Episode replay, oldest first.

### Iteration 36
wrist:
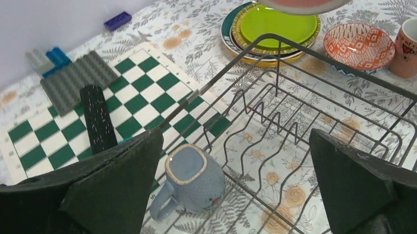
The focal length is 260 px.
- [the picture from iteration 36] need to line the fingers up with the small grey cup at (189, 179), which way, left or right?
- left

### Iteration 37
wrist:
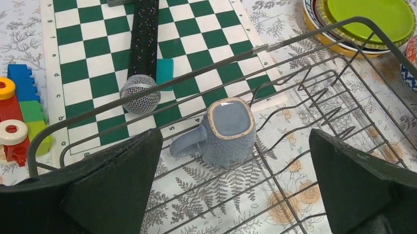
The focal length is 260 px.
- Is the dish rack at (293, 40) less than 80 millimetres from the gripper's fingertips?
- nope
